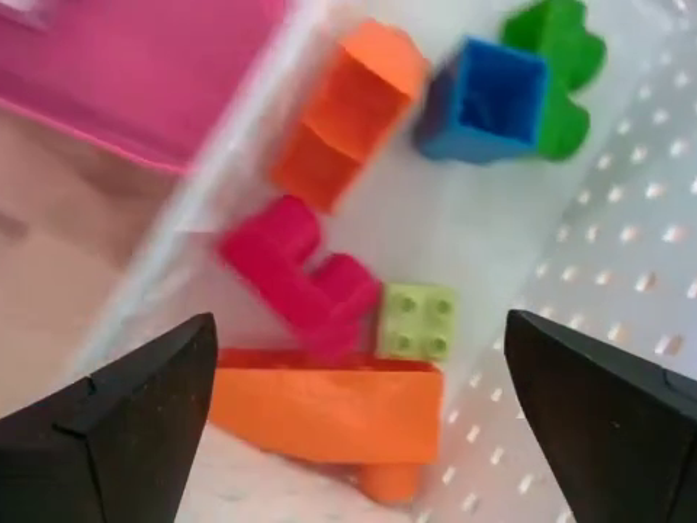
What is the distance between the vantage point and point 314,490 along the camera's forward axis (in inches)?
8.50

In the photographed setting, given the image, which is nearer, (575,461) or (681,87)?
(575,461)

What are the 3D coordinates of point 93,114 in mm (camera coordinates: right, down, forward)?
(-107, -62, 193)

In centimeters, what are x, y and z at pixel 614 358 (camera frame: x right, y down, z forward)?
(4.5, 1.6, 8.2)

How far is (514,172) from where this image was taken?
22.8 cm

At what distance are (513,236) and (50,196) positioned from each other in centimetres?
20.7

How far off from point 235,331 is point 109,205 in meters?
0.076

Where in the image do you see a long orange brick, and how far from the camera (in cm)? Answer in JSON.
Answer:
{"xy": [327, 411], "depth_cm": 19.1}

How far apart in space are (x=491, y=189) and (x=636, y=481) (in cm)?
17.1

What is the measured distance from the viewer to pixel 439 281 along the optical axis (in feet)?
0.734

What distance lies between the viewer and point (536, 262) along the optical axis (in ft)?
0.760

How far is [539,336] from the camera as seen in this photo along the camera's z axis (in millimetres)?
94

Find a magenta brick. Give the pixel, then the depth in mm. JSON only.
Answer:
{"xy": [302, 276], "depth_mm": 184}

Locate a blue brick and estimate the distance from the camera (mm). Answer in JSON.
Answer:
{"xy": [488, 99], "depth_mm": 191}

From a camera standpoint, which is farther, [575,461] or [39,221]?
[39,221]

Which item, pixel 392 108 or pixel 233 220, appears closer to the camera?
pixel 392 108

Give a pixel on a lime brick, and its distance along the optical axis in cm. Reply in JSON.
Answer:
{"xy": [417, 320], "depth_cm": 20.8}

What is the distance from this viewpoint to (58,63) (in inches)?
7.44

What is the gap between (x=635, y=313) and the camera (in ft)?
0.551

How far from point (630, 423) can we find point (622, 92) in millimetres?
217

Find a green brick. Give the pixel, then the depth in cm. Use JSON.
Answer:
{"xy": [561, 60], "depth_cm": 19.1}

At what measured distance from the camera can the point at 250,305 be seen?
0.207 meters
